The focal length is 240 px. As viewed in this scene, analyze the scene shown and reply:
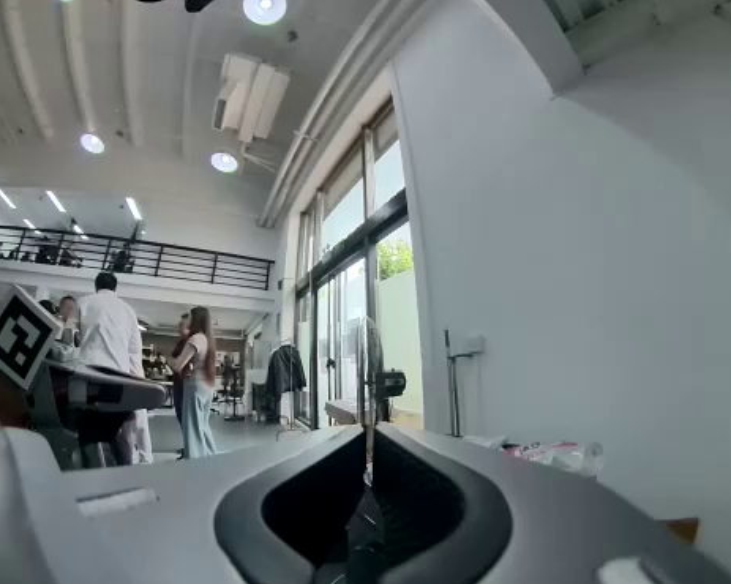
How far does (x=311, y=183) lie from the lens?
3.958m

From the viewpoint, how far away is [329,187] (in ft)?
12.785

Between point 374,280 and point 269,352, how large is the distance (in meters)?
3.136

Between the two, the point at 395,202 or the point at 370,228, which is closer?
the point at 395,202

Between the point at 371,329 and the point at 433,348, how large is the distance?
3.155 ft

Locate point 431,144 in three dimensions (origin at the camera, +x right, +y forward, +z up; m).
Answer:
(0.458, 1.518, 1.044)

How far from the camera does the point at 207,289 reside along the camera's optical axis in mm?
4191

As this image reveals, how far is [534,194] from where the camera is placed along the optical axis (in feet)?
3.017

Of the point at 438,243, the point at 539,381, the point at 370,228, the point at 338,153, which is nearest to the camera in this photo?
the point at 539,381

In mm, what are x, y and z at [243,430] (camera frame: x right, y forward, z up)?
(-1912, 3165, -2125)

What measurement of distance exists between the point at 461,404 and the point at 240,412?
4685 millimetres

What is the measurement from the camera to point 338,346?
2780 millimetres

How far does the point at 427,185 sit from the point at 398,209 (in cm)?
60.0

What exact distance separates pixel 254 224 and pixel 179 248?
1.644 metres

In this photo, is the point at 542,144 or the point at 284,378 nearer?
the point at 542,144

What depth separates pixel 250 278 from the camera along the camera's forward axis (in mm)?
4679

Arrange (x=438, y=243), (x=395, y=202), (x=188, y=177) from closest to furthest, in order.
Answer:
(x=438, y=243) < (x=395, y=202) < (x=188, y=177)

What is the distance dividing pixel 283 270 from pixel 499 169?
12.809ft

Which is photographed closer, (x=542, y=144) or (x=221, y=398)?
(x=542, y=144)

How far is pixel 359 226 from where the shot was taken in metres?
2.650

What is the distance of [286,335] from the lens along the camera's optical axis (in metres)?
3.954

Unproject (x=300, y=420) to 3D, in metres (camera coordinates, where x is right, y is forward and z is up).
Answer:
(-1.053, 3.471, -2.055)

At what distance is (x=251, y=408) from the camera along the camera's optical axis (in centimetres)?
392.8
